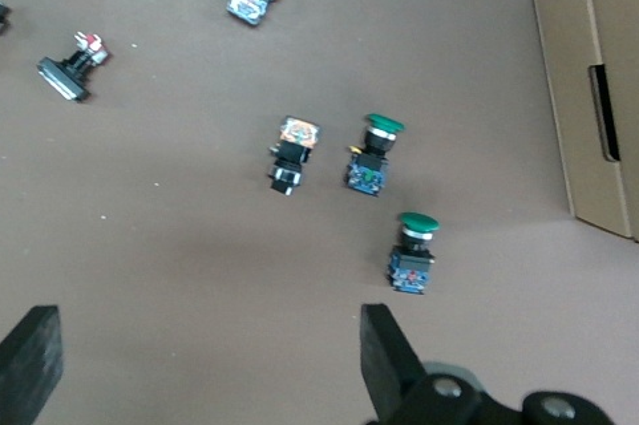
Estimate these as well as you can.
You're trying to reach the cardboard box at x=603, y=23. Move left or right? Reply in plain English. The cardboard box at x=603, y=23? right.
would 40 centimetres of forward travel leave the gripper short of the cardboard box at x=603, y=23 no
how far is the cardboard box at x=603, y=23 off the gripper line vertically in the hand cam
Reply in plain English. Jog 12.4 centimetres up.
